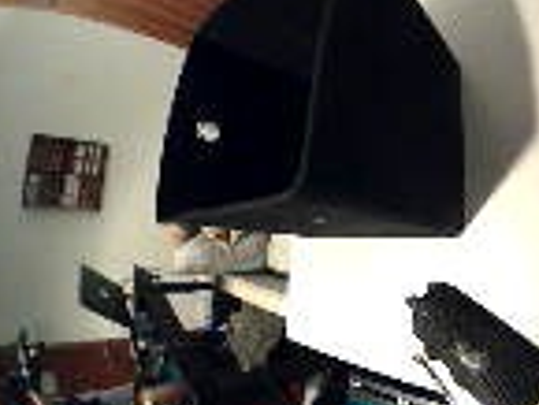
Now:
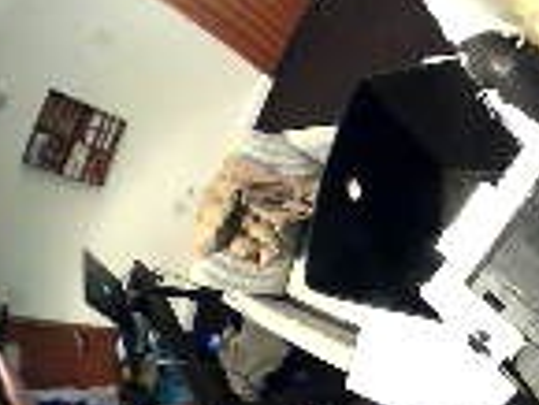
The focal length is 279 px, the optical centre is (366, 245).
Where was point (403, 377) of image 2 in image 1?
[329, 316]
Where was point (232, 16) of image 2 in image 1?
[186, 22]
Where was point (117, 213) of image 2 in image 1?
[115, 231]
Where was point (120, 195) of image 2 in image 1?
[116, 213]
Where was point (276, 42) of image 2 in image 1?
hidden
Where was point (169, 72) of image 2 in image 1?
[136, 90]
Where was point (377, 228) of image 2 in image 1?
[244, 162]
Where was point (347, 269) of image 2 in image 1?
[208, 203]
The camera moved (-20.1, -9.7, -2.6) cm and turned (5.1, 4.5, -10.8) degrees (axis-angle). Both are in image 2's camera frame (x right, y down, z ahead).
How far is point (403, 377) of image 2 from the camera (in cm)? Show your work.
In image 1: (329, 316)
Lens distortion: too large to triangulate
Depth: about 49.8 cm
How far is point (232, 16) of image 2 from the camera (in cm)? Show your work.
In image 1: (186, 22)
Lens distortion: too large to triangulate
Depth: about 193.7 cm
